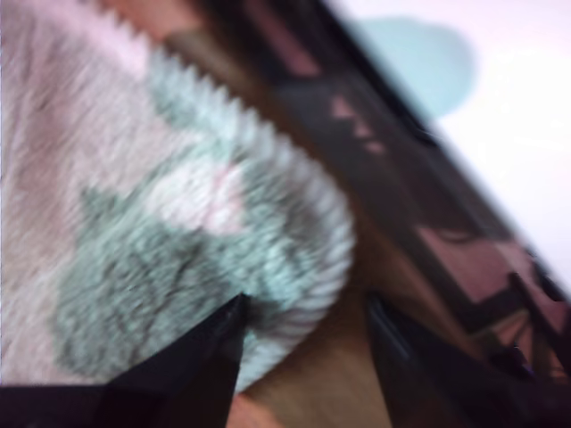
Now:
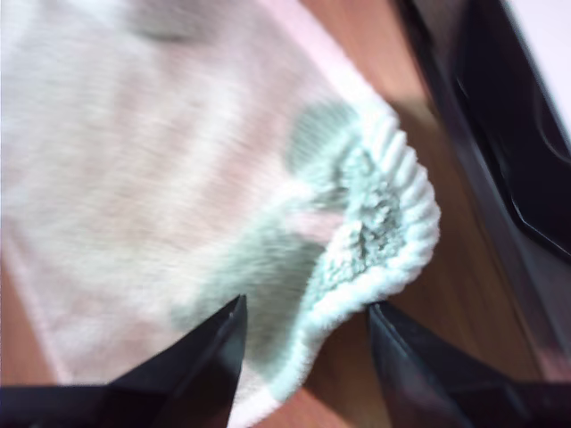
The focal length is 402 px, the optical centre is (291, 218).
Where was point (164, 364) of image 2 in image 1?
on the gripper
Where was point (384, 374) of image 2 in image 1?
on the gripper
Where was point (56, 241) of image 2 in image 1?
out of view
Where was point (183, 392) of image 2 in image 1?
on the gripper
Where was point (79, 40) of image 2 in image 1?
out of view
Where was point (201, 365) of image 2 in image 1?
on the gripper
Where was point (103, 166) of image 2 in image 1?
out of view
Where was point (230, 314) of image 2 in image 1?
on the gripper
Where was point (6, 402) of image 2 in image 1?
on the gripper
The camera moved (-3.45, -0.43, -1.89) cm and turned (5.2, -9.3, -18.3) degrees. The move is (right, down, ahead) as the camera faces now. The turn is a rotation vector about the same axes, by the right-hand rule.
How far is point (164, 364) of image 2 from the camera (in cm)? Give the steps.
Match in image 1: it moves with the camera, so can't triangulate
Depth by eye ≈ 8.8 cm
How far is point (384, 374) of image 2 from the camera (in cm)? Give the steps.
Match in image 1: it moves with the camera, so can't triangulate
Depth by eye ≈ 11.2 cm
